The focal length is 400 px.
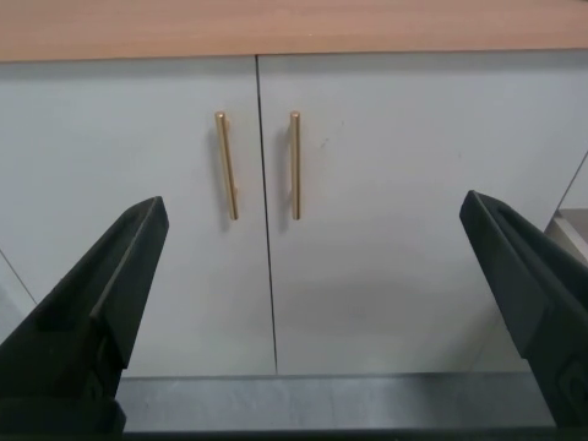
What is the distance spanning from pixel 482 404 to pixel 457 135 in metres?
0.653

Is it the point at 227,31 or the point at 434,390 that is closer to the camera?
the point at 227,31

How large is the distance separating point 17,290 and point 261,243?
0.396 m

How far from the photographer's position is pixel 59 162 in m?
0.423

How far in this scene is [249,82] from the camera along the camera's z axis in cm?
37.4

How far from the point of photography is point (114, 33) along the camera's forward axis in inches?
13.67

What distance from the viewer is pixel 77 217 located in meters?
0.476

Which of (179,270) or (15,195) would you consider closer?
(15,195)

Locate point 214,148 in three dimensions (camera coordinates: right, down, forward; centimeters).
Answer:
(-8.4, -7.6, 42.1)

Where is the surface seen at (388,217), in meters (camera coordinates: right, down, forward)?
(0.118, -0.004, 0.498)

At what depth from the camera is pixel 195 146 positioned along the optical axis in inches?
16.40

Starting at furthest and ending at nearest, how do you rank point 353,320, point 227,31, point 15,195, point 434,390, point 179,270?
point 434,390, point 353,320, point 179,270, point 15,195, point 227,31

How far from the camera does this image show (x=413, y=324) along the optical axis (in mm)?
659

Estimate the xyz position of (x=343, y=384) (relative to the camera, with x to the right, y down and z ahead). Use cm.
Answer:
(10.5, 34.7, 84.2)

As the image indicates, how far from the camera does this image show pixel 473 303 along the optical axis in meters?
0.630

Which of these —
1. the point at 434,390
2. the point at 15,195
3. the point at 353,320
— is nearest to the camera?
the point at 15,195

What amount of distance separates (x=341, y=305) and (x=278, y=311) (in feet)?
0.317

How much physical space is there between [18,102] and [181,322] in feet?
1.250

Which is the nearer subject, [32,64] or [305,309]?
[32,64]

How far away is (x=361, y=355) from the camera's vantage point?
71.6 centimetres

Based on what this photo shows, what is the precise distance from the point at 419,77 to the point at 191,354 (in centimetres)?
56.5

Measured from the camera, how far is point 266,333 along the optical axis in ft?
2.138

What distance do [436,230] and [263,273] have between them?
0.237 m
